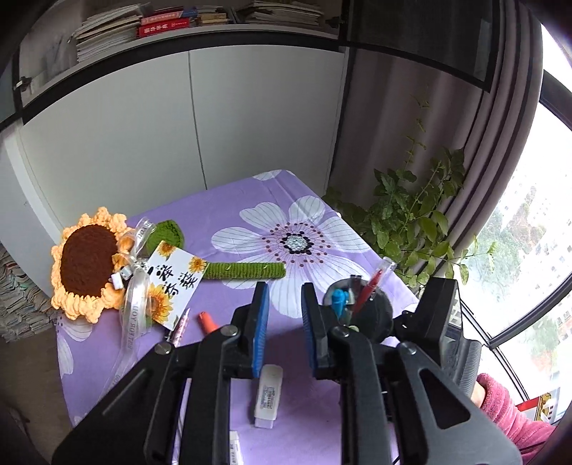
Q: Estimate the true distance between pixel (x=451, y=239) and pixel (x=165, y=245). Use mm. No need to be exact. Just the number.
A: 807
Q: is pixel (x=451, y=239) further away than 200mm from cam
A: yes
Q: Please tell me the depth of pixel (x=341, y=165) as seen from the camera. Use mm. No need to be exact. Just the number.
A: 939
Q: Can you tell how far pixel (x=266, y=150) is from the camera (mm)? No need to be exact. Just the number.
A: 709
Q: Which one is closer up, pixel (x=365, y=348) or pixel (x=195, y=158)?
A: pixel (x=365, y=348)
